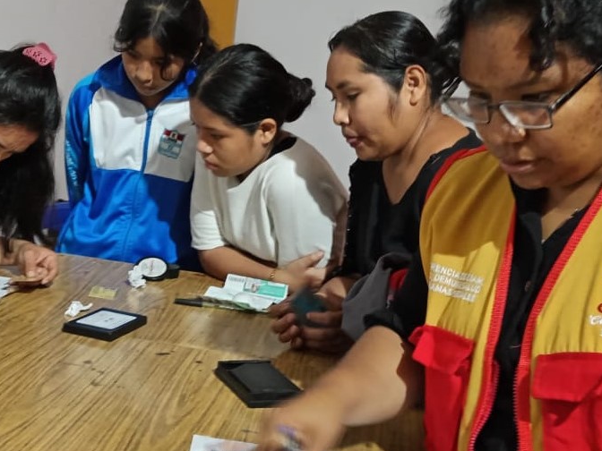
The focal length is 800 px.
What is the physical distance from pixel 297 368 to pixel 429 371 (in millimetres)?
394

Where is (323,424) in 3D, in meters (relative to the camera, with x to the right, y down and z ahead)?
(0.03, 0.25, 0.98)

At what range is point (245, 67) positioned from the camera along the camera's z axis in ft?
6.64

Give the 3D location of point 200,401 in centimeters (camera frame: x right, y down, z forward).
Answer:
(-15, 26, 118)

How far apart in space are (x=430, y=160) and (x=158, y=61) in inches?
37.0

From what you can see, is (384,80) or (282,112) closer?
(384,80)

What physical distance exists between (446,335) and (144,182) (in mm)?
1528

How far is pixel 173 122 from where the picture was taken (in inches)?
92.4

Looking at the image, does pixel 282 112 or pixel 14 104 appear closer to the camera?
pixel 14 104

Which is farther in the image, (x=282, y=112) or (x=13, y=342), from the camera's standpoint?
(x=282, y=112)

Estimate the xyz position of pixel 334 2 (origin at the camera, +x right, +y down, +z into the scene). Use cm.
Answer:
(16, -107, 395)

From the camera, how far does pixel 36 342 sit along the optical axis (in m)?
1.36

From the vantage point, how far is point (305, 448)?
0.94 meters

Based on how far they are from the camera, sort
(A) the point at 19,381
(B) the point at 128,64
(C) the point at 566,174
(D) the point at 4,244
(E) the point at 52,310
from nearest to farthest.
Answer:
(C) the point at 566,174, (A) the point at 19,381, (E) the point at 52,310, (D) the point at 4,244, (B) the point at 128,64

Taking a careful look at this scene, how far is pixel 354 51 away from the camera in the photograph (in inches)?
70.4

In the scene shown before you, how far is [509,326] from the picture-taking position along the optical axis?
97cm

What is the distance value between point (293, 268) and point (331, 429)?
3.62 ft

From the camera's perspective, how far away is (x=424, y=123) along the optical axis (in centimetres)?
178

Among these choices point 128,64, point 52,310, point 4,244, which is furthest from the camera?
point 128,64

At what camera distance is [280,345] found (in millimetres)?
1489

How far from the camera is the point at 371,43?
69.8 inches

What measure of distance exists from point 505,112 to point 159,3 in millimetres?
1550

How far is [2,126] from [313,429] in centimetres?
106
